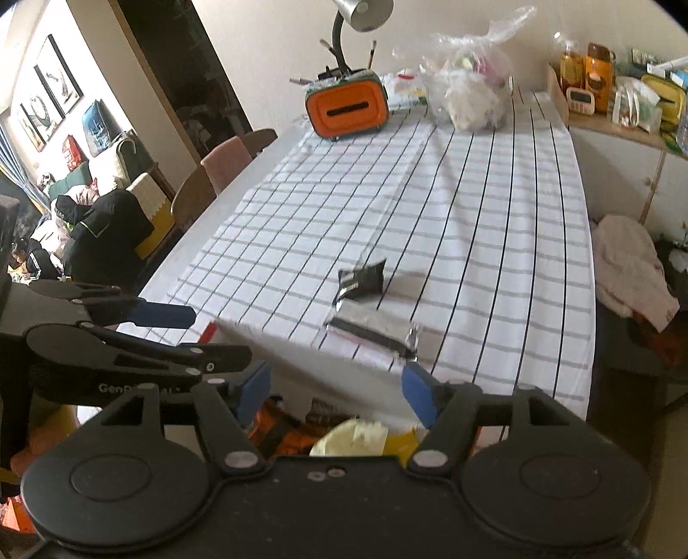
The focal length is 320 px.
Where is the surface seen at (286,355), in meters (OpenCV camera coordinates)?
(-0.050, 0.061, 0.305)

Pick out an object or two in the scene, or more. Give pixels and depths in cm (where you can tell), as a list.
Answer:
- desk lamp (364,13)
- small black packet (362,280): 41.0 cm
- longer silver packet (375,326): 37.2 cm
- blurred white container (275,343): 29.4 cm

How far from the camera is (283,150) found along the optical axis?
808 mm

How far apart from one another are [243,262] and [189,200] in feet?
1.483

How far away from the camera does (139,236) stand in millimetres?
1727

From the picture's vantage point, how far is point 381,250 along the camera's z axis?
18.57 inches

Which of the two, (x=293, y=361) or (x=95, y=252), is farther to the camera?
(x=95, y=252)

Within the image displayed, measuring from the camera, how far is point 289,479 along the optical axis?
0.170 feet

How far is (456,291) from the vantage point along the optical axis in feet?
1.277

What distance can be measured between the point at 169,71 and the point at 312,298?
339.5 centimetres

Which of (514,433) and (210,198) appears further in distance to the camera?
(210,198)

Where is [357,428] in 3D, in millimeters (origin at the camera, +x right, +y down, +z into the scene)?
(17, 116, 258)

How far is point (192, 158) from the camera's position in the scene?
2.139m

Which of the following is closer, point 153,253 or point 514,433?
point 514,433

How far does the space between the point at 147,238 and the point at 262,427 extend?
1.973 m

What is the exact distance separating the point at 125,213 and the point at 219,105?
6.817ft

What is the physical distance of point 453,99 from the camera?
57.0cm

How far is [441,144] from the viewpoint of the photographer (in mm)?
614
